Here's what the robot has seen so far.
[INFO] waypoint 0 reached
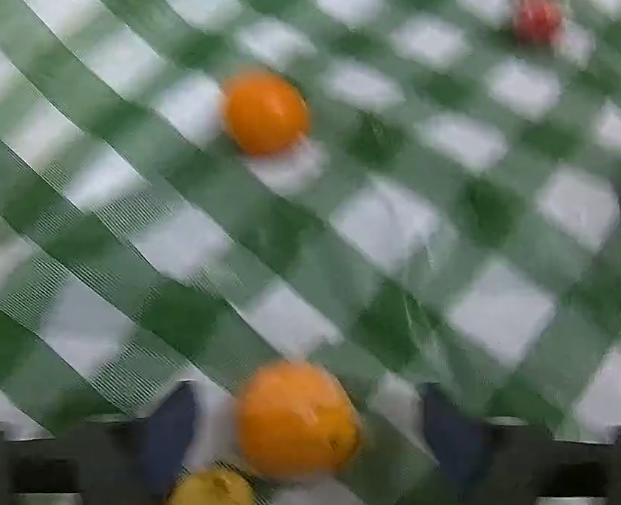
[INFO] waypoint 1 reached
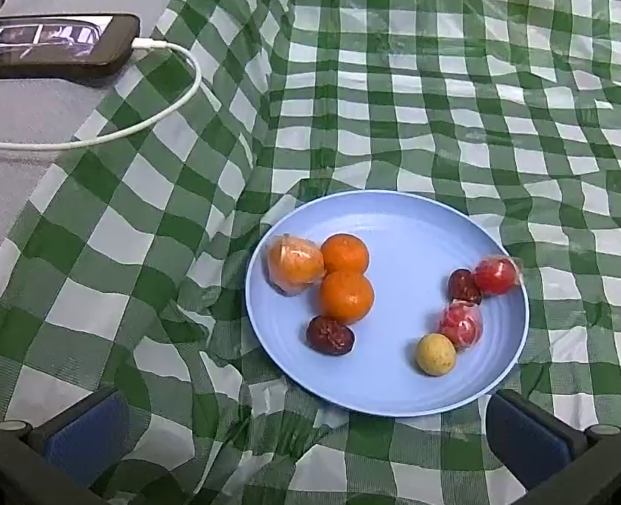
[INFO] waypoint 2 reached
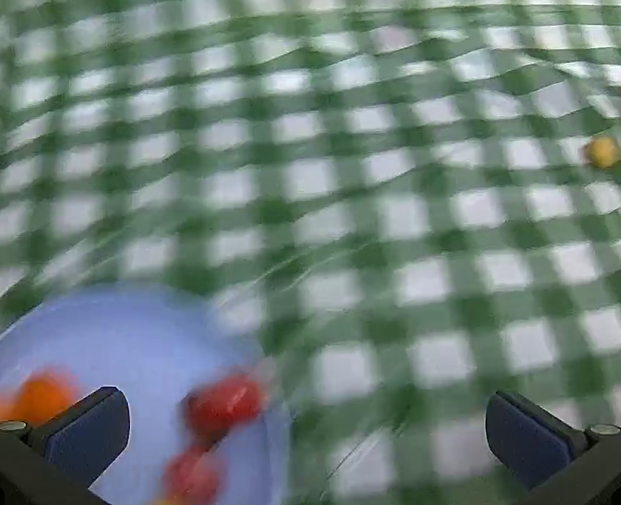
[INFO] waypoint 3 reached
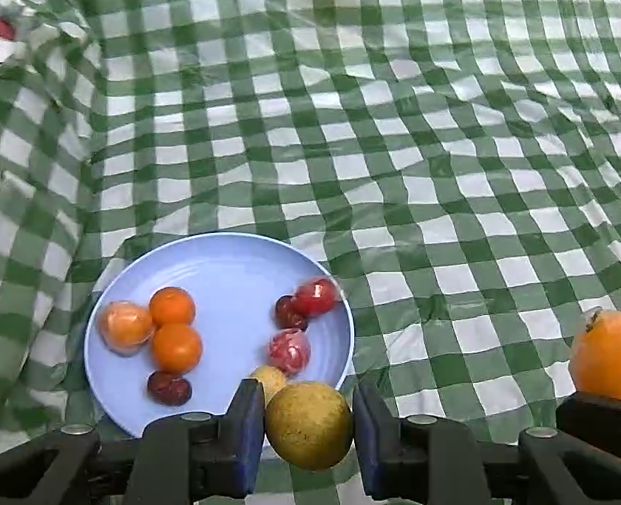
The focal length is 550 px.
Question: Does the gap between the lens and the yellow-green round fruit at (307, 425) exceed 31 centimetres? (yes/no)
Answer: No.

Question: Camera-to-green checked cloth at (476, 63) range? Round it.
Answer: 70 centimetres.

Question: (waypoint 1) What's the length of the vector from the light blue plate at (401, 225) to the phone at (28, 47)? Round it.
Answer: 31 centimetres.

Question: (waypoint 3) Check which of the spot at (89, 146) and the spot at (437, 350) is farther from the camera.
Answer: The spot at (89, 146).

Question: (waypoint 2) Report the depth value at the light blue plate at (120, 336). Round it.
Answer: 32 centimetres.

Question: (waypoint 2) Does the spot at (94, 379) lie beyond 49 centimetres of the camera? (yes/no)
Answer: No.

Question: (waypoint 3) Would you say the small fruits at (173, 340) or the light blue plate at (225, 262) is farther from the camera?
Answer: The light blue plate.

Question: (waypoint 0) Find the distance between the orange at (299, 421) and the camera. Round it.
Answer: 15 centimetres.

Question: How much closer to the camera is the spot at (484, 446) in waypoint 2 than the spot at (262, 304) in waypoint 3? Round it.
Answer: 15 centimetres.

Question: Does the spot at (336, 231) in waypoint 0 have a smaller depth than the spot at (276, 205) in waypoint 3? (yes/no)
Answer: Yes.

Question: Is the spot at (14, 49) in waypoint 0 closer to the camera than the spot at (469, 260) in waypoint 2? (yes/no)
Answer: Yes.

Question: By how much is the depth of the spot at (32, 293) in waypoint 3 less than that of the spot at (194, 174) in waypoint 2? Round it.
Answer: 6 centimetres.

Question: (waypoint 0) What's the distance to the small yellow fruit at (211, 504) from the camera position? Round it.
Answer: 15 centimetres.

